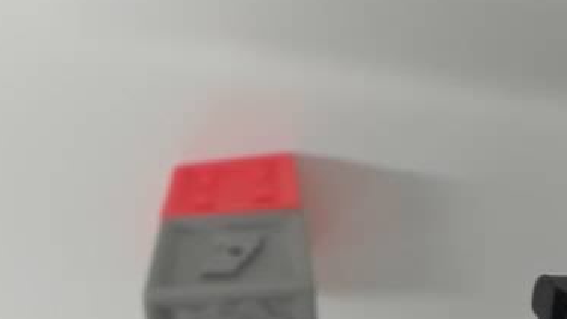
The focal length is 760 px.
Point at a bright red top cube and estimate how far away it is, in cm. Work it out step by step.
Position in the image: (263, 182)
Opposite edges: (169, 191), (297, 180)
Span in pixels = √((297 − 169)² + (191 − 180)²) = 128 px
Physical span ≈ 5.3 cm
Distance from the camera = focal length × physical span ÷ span in pixels = 760 × 5.3 ÷ 128 = 31.5 cm
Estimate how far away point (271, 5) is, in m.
0.322
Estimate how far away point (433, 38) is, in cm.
32.4
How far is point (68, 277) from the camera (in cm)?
36.0
